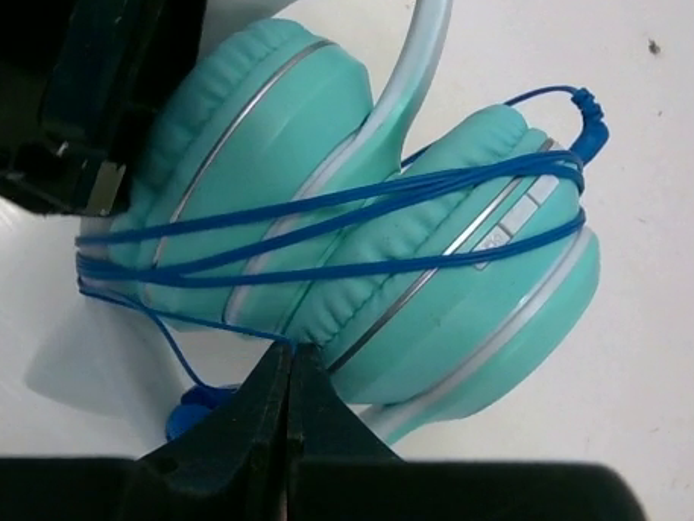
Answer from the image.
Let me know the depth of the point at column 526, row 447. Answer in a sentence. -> The z-distance from the camera to the point at column 526, row 447 is 0.362 m.
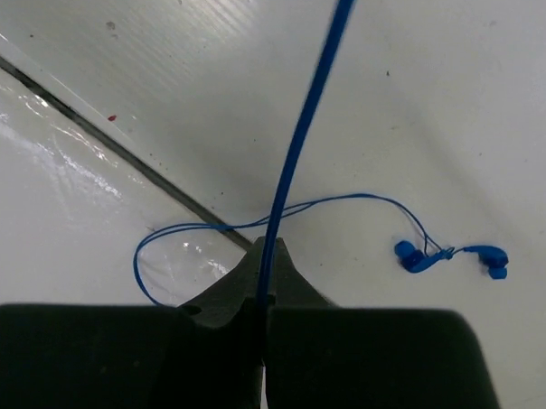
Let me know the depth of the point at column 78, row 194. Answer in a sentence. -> The z-distance from the camera to the point at column 78, row 194 is 0.194 m.
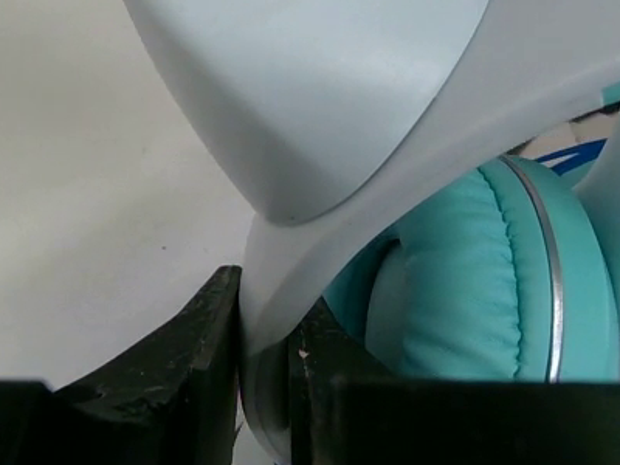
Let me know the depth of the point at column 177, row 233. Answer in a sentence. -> The z-distance from the camera to the point at column 177, row 233 is 0.407 m.
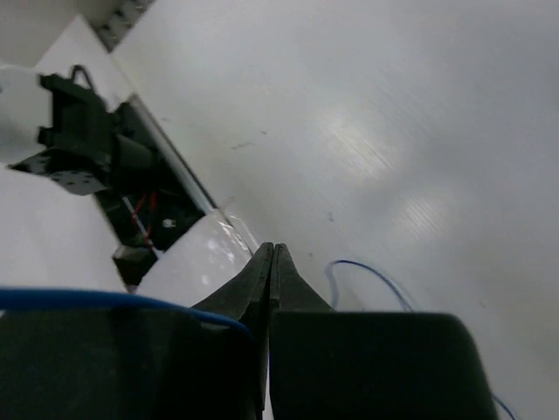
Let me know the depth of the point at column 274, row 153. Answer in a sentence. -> The z-distance from the camera to the point at column 274, row 153 is 0.358 m.
